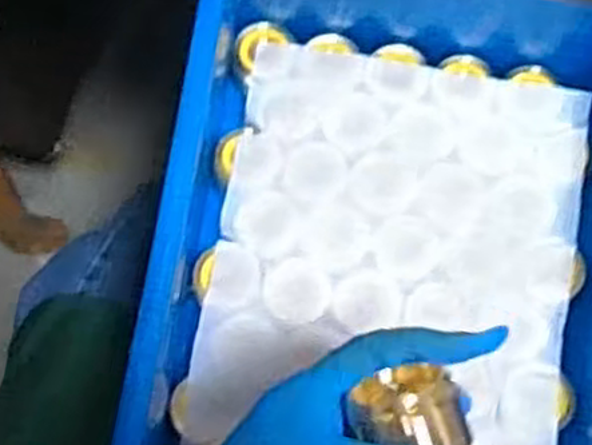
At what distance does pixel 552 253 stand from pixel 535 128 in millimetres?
79

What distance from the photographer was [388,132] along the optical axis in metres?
0.583

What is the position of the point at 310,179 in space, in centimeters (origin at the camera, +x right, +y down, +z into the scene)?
(0.8, -2.6, 57.0)

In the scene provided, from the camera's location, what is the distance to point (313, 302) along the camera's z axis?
54.7 centimetres

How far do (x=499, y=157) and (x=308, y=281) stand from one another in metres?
0.143

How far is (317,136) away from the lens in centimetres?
57.7

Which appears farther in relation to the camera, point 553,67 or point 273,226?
point 553,67

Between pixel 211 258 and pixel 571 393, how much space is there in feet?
0.716

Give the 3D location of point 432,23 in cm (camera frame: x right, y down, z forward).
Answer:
(8.6, -12.7, 61.2)

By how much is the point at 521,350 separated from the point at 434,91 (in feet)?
0.548

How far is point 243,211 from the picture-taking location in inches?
21.90

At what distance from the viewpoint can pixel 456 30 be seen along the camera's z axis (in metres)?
0.613

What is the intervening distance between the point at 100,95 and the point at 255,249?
69.3 cm

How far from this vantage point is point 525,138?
58.7 cm

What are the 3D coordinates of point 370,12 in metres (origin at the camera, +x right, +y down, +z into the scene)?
(0.047, -0.133, 0.606)

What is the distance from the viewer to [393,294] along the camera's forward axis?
21.77 inches

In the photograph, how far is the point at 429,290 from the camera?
0.554 meters

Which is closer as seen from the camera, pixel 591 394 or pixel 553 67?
pixel 591 394

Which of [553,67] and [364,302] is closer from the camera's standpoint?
[364,302]

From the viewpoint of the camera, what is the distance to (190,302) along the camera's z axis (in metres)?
0.539

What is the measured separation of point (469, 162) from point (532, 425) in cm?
16.1
